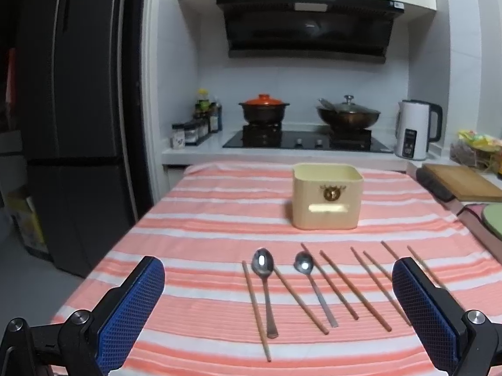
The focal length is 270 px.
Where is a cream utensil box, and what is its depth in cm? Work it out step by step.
Position in the image: (327, 191)
Edges: (292, 196), (361, 196)
Span in the image = 361 - 292 = 69 px
Actual span ≈ 16.1 cm
Depth = focal length * actual span / span in the image = 270 * 16.1 / 69 = 63.0 cm
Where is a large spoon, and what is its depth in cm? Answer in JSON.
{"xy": [261, 264], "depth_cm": 48.5}
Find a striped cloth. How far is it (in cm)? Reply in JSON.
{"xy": [196, 367], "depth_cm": 28.1}
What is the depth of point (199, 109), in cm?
142.7
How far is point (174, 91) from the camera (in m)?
1.19
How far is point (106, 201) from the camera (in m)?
1.13
